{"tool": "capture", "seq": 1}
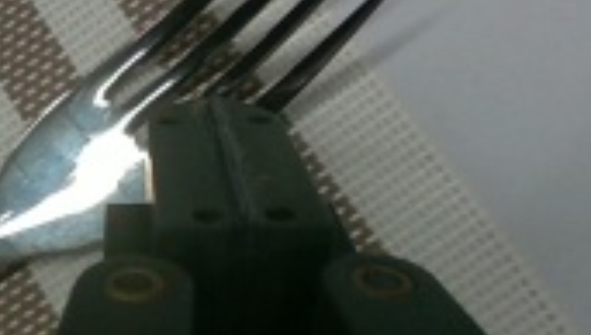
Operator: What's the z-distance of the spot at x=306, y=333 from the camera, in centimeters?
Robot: ~7.7 cm
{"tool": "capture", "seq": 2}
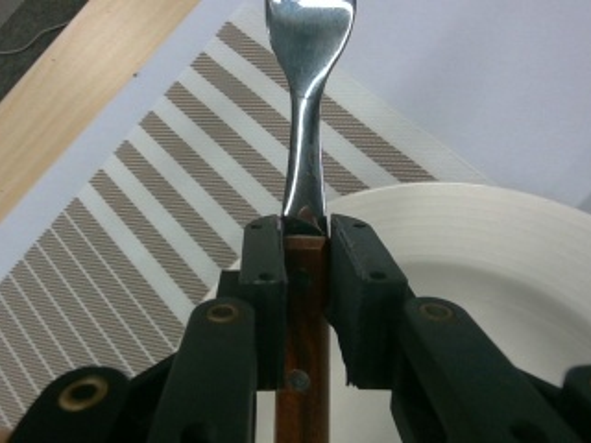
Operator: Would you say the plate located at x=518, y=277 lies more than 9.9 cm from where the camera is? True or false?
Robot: true
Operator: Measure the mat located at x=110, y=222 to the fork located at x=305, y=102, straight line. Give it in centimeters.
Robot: ~16.7 cm
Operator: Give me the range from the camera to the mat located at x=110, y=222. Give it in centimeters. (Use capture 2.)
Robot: ~22.2 cm
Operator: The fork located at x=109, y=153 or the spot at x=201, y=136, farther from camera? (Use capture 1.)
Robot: the fork located at x=109, y=153
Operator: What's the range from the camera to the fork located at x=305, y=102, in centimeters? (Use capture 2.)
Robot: ~9.8 cm
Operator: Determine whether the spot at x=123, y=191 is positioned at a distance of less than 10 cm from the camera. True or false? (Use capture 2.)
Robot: false
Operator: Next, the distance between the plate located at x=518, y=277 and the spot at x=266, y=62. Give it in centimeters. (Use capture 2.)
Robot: ~16.2 cm
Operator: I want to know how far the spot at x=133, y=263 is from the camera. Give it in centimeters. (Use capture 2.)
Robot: ~21.4 cm
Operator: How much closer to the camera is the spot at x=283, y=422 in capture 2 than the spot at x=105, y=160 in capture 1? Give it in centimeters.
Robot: 2.0 cm
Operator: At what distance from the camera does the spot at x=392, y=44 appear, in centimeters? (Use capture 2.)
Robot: ~20.9 cm
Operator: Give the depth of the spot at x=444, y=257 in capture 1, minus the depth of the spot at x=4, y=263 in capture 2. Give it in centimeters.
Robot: -11.5 cm
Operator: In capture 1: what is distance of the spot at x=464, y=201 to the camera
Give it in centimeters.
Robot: ~11.8 cm
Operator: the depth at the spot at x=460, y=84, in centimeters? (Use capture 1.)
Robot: ~11.9 cm
